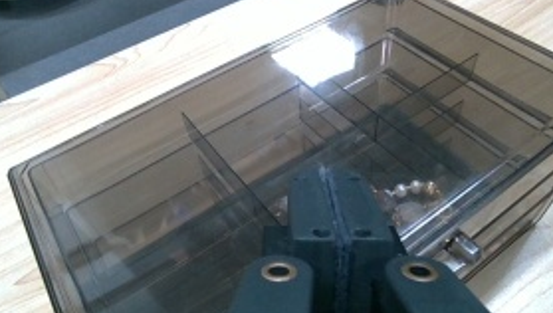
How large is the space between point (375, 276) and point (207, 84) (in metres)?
0.16

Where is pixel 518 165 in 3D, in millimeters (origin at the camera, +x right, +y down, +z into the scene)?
(90, 3, 158)

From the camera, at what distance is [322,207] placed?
0.09 m

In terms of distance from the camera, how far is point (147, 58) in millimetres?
389

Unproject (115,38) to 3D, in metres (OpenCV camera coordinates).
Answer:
(-0.526, -0.385, 1.432)

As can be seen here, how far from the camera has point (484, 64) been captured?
8.97 inches

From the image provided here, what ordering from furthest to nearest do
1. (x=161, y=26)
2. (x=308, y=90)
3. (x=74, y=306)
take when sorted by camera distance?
(x=161, y=26) > (x=308, y=90) > (x=74, y=306)

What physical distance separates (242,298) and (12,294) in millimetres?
249

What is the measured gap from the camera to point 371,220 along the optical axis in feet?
0.28

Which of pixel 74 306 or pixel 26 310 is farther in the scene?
pixel 26 310

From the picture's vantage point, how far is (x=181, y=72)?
0.37 metres

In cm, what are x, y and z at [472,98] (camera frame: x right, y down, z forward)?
(11.1, -3.3, 24.4)

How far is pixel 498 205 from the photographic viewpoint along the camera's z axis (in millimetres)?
162

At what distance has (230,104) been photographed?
9.14 inches

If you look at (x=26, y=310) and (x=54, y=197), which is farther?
(x=26, y=310)

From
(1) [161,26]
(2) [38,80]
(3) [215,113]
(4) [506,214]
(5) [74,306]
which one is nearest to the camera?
(5) [74,306]

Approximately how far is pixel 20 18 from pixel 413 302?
71.82 inches

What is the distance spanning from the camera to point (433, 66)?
0.26m

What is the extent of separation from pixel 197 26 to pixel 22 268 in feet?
0.84

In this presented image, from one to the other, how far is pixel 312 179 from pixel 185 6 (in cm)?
154.5

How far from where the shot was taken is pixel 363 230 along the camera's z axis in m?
0.08

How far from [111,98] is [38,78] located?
1.14 meters

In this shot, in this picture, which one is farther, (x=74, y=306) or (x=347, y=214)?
(x=74, y=306)
